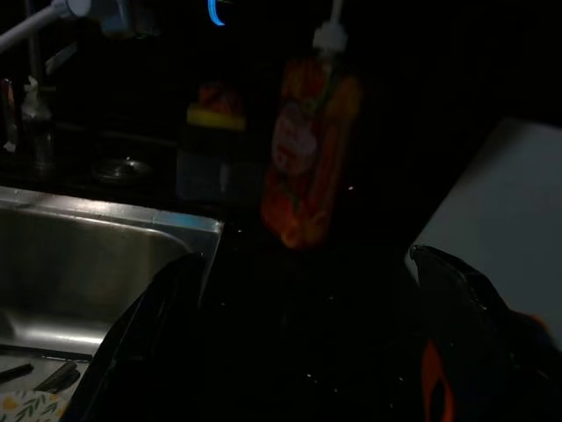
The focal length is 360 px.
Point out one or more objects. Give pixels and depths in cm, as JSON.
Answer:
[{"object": "orange bottle", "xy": [306, 168], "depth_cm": 39.5}]

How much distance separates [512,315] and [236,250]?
353mm

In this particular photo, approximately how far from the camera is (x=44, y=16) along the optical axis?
0.344 meters

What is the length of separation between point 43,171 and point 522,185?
0.584 meters

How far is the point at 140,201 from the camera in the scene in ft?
1.626

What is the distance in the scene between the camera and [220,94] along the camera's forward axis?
1.470ft

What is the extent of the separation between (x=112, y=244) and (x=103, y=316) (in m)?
0.114

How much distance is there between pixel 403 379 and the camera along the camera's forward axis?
0.877 ft

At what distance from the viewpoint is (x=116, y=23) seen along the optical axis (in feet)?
1.137

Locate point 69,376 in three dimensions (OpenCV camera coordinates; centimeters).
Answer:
(-27.8, 22.5, 46.1)

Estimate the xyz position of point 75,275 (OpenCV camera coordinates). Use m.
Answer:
(-0.285, 0.098, 0.486)

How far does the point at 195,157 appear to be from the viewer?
0.484m

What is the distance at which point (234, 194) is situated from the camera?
504 mm

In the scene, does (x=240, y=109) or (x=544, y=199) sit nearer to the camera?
(x=544, y=199)

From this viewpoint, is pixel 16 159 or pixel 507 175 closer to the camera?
pixel 507 175

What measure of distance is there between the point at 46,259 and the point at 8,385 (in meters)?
0.155

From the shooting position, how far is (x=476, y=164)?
1.292ft

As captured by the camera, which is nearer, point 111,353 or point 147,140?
point 111,353
